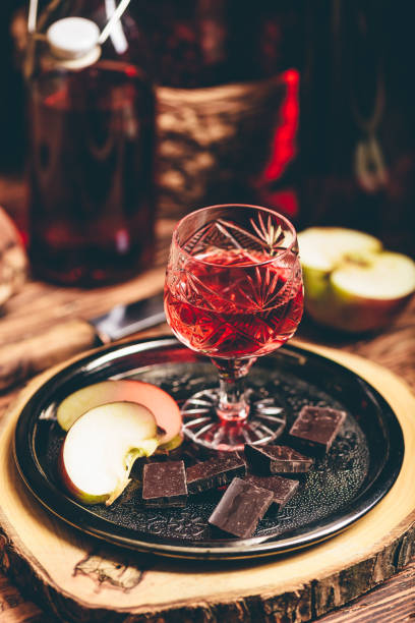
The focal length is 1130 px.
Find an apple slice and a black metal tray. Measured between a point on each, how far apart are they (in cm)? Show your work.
Apple slice: pixel (127, 394), depth ≈ 63.8 cm
Black metal tray: pixel (188, 524), depth ≈ 56.5 cm
Difference across the image ≈ 6.9 cm
Depth difference = 63.8 - 56.5 = 7.3 cm
Straight-line distance = √(difference across the image² + depth difference²) = √(6.9² + 7.3²) = 10.0 cm
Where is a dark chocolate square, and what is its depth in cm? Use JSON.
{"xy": [277, 459], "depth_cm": 58.7}
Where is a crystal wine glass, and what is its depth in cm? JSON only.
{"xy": [234, 314], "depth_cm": 59.1}
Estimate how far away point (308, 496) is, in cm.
58.3
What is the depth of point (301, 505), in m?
0.577
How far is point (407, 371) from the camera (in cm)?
73.9
